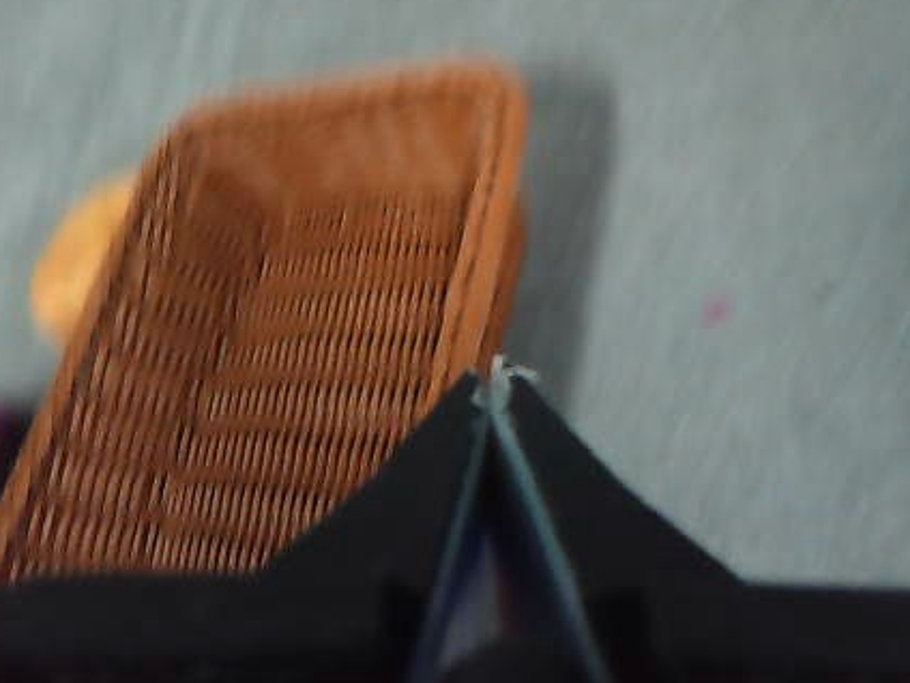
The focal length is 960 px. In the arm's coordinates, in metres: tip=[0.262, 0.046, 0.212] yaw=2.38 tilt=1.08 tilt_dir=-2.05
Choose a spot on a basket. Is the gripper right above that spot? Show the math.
Basket: at (316, 316)
Going straight down, the gripper lands at: (813, 669)
Gap right in the image ≈ -0.171 m
Gap up in the image ≈ 0.141 m
Image right, in the arm's axes = (cos(yaw), sin(yaw)) = (cos(2.38), sin(2.38)) = (-0.724, 0.690)
Image up, in the arm's axes = (-sin(yaw), cos(yaw)) = (-0.690, -0.724)
Move = gap right · image right + gap up · image up = -0.171 · (-0.724, 0.690) + 0.141 · (-0.690, -0.724) = (0.027, -0.220) m
Target = tip + move = (0.262, 0.046) + (0.027, -0.220) = (0.289, -0.174) m
Length of the move = √(0.027² + (-0.220)²) = 0.222 m
Lined up (within 0.02 m)? 0.222 ≥ 0.02, so no
